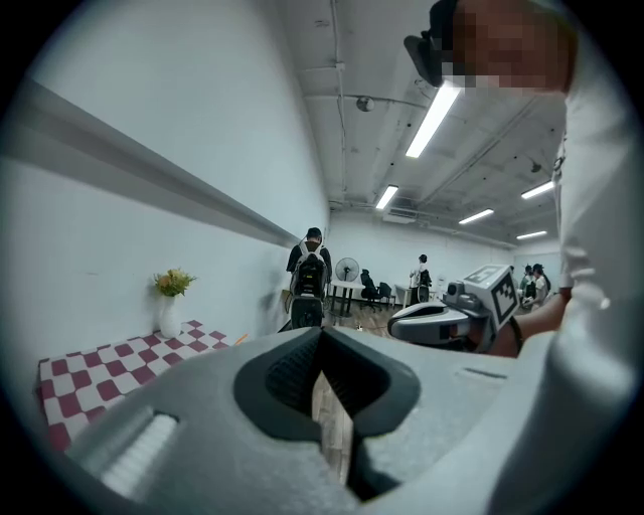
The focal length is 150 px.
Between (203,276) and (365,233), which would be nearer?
(203,276)

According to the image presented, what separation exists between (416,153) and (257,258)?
244.2 centimetres

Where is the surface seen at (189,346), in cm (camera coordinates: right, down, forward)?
(-58.1, 40.5, 48.7)

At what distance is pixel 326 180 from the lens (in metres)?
3.37

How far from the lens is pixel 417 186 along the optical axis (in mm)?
3180

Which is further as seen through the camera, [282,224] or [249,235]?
[282,224]

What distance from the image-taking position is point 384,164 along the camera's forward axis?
2681mm

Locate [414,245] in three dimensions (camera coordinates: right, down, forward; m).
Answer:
(2.913, -0.284, 4.374)

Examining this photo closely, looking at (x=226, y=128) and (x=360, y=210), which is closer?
(x=226, y=128)

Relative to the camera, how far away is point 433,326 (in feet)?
0.48

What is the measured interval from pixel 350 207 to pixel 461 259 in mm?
4129

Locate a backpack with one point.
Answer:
[308, 279]

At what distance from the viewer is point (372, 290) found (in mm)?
4031

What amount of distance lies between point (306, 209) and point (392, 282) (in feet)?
11.61

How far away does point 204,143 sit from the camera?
1.595 feet

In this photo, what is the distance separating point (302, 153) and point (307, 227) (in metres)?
1.11

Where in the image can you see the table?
(97, 370)

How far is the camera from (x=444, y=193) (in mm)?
3185

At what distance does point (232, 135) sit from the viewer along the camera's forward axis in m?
0.63
